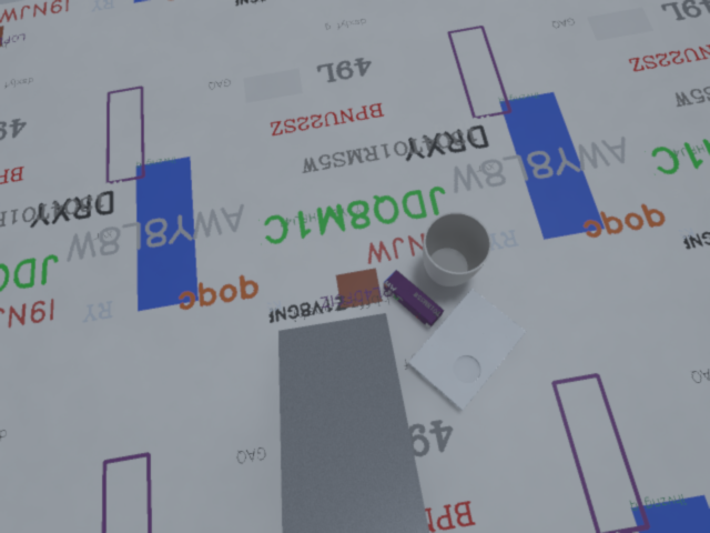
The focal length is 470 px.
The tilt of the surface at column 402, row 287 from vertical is 89°.
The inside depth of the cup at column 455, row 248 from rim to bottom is 0.056 meters.
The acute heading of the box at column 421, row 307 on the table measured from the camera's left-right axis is 43°.
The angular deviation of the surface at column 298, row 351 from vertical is 70°.
